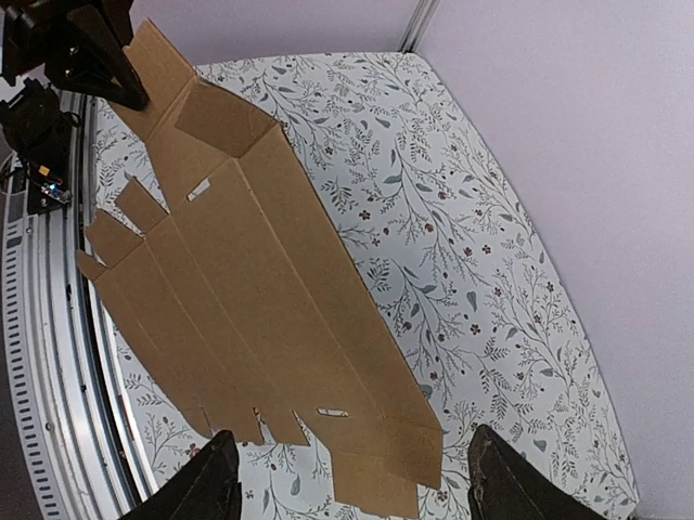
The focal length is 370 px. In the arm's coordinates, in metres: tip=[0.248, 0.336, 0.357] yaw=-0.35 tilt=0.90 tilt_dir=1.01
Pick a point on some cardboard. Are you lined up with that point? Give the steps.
Cardboard: at (240, 300)
Going straight down, the gripper lands at: (284, 429)
Error right in the image ~ -0.040 m
Error up in the image ~ 0.083 m
Image right, in the arm's axes = (cos(yaw), sin(yaw)) = (cos(-0.35), sin(-0.35)) = (0.939, -0.343)
Image up, in the arm's axes = (-sin(yaw), cos(yaw)) = (0.343, 0.939)
Move = error right * image right + error up * image up = -0.040 * (0.939, -0.343) + 0.083 * (0.343, 0.939) = (-0.009, 0.092) m
Goal = tip + move = (0.248, 0.336) + (-0.009, 0.092) = (0.239, 0.428) m
Length of the move = sqrt((-0.009)**2 + 0.092**2) = 0.092 m
Lined up (within 0.02 m)? 0.092 >= 0.02, so no
